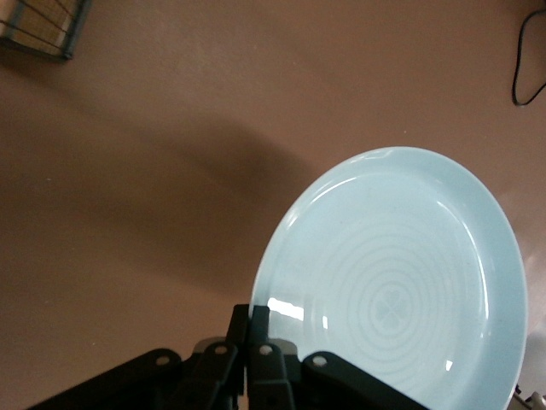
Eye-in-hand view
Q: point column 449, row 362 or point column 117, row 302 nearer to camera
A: point column 449, row 362
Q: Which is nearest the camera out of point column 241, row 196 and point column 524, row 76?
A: point column 241, row 196
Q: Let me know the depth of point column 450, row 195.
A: 19.2 cm
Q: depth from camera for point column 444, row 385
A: 20.9 cm
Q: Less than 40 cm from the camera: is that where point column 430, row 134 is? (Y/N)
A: N
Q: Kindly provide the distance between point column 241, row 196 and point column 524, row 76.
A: 47.1 cm
